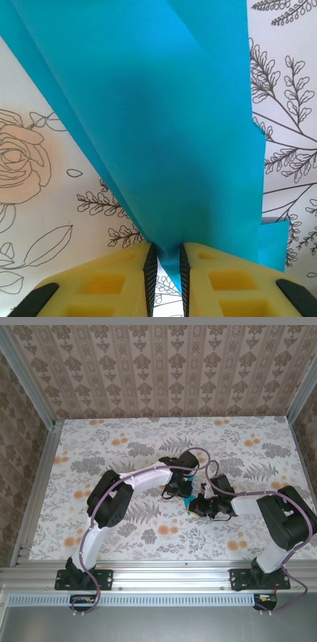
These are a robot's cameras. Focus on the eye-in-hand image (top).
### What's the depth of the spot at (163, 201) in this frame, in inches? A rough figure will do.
Approx. 3 inches.

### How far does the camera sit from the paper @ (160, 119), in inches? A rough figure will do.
Approx. 3 inches.

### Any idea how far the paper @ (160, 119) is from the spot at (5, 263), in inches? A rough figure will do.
Approx. 3 inches.

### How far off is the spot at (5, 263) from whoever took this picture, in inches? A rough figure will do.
Approx. 3 inches.

